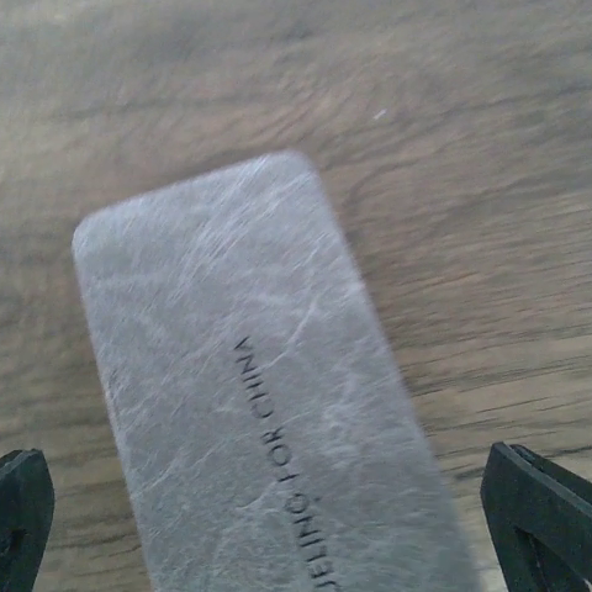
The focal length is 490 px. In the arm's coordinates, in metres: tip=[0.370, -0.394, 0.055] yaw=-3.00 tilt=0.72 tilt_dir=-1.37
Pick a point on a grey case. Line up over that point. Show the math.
Grey case: at (280, 469)
Going straight down, the gripper lands at: (270, 473)
Error right in the picture ≈ 0.002 m
Error up in the picture ≈ 0.002 m
Picture right, in the arm's axes = (cos(yaw), sin(yaw)) = (cos(-3.00), sin(-3.00)) = (-0.990, -0.141)
Picture up, in the arm's axes = (-sin(yaw), cos(yaw)) = (0.141, -0.990)
Move = error right · picture right + error up · picture up = 0.002 · (-0.990, -0.141) + 0.002 · (0.141, -0.990) = (-0.002, -0.002) m
Target = tip + move = (0.370, -0.394) + (-0.002, -0.002) = (0.368, -0.396) m
Length of the move = √((-0.002)² + (-0.002)²) = 0.003 m
Lined up to begin with (within 0.02 m)? 0.003 < 0.02, so yes
